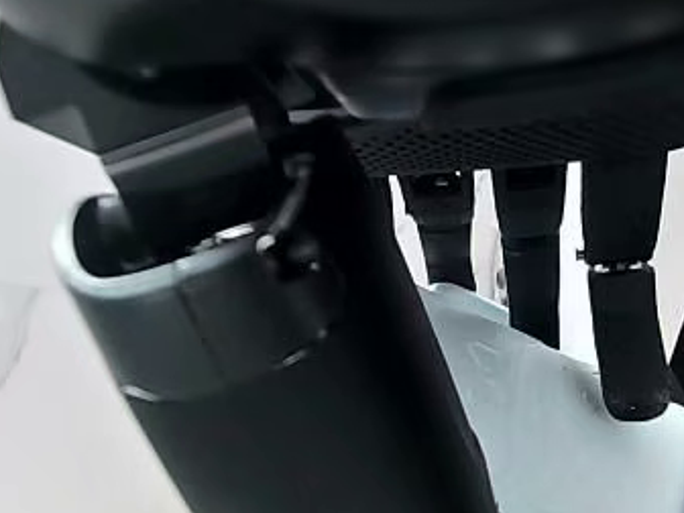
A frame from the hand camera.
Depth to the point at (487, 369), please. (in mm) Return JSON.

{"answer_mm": 137}

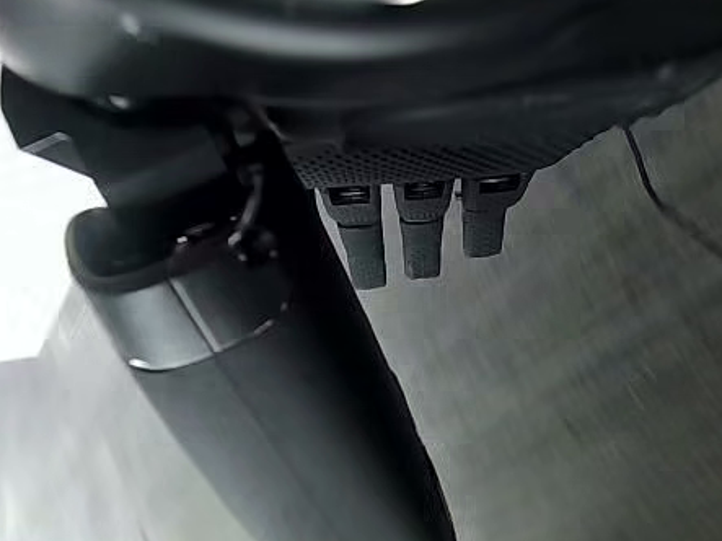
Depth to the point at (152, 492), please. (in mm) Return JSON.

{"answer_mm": 1207}

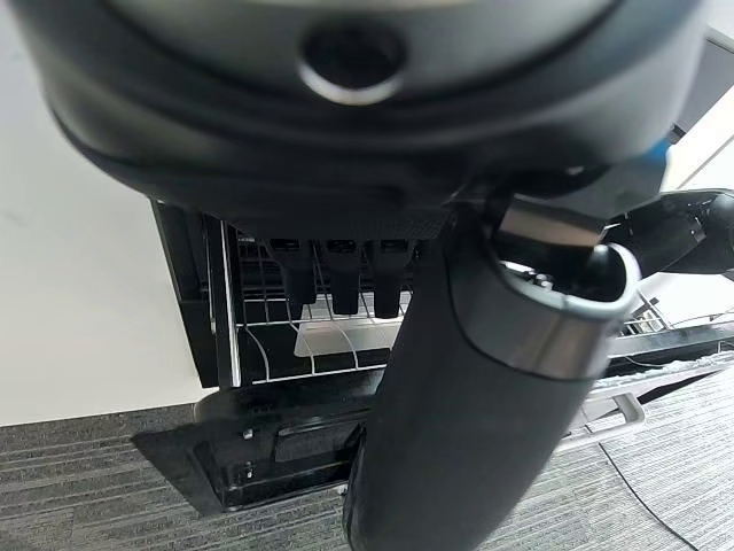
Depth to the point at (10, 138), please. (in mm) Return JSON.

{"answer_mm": 268}

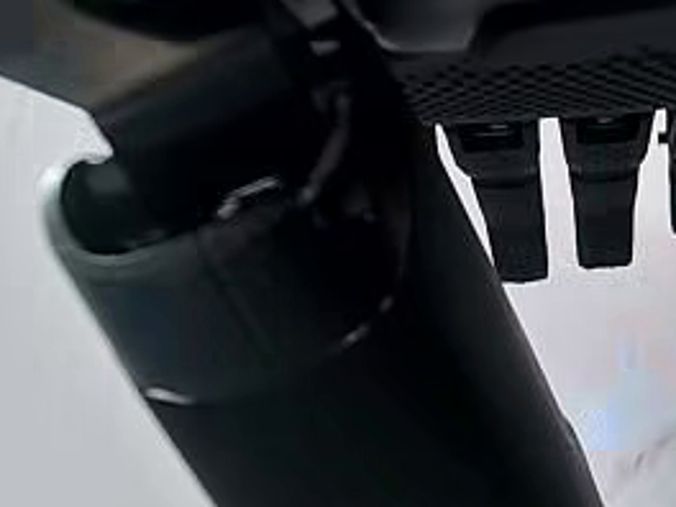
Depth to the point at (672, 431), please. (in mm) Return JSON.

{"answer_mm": 551}

